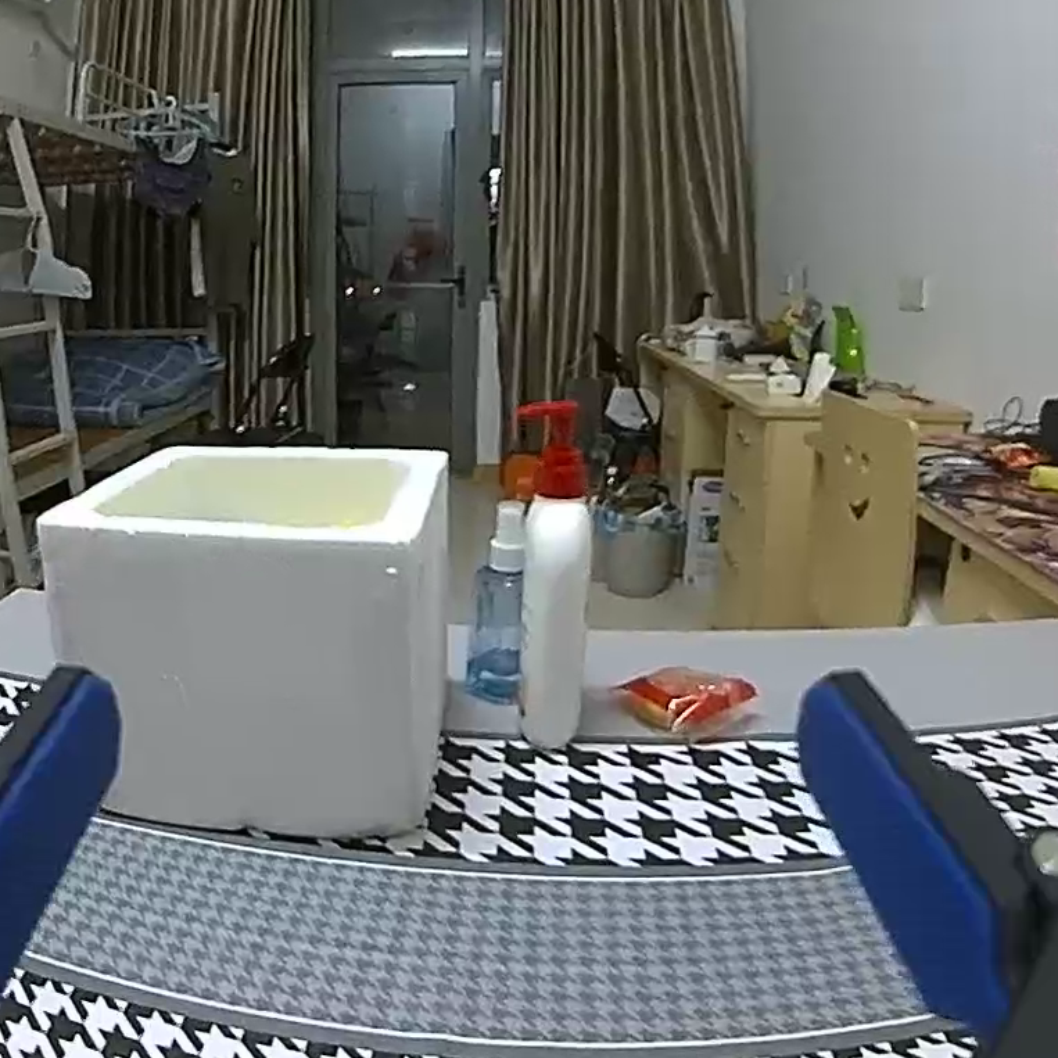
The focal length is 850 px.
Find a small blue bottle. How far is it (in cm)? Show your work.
Pixel: (497, 626)
Edges: (491, 702), (499, 505)
Apparent size = √((499 − 491)² + (702 − 505)²) = 197 px
True size ≈ 12.6 cm
Distance from the camera = focal length × true size / apparent size = 850 × 12.6 / 197 = 54.4 cm
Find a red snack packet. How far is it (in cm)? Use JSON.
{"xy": [681, 700], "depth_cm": 46.9}
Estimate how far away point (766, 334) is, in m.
2.94
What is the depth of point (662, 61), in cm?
357.7
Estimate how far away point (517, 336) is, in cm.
378.7
